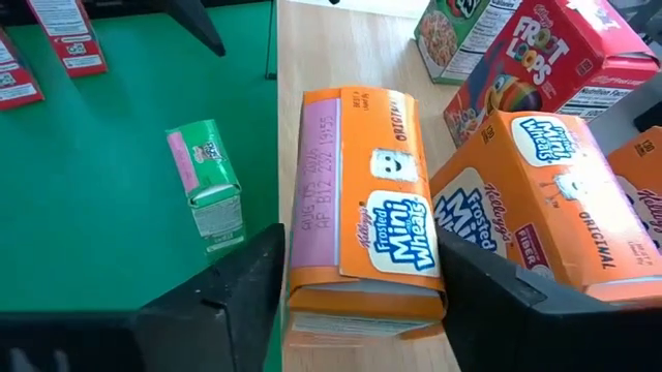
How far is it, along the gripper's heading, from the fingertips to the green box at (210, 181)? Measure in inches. 5.3 in
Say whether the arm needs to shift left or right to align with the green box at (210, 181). Left
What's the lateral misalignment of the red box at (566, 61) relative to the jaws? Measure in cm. 12.1 cm right
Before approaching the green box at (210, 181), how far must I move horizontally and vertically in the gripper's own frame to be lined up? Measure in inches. 3.8 in left; 1.1 in down
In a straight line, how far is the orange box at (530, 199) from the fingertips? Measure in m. 0.058 m
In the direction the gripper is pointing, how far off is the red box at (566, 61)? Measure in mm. 100 mm
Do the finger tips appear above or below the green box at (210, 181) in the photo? Below
